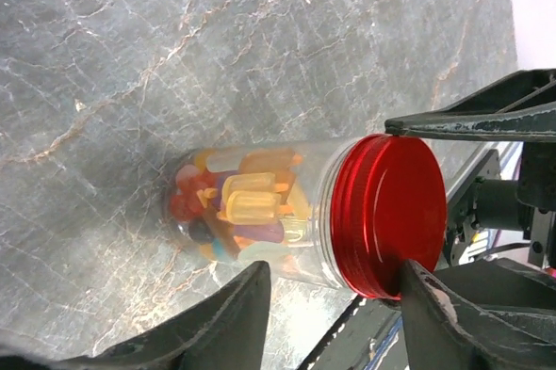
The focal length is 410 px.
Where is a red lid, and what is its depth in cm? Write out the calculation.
Position in the image: (388, 194)
Edges: (379, 297), (396, 137)
Apparent size = √((396 - 379)² + (297 - 137)²) = 161 px
True size ≈ 5.7 cm
Distance = focal length · true size / apparent size = 410 · 5.7 / 161 = 14.5 cm
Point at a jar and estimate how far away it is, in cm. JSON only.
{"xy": [327, 206], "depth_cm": 14.0}
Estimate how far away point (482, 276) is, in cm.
17.9
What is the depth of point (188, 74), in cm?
21.2
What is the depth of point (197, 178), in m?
0.195
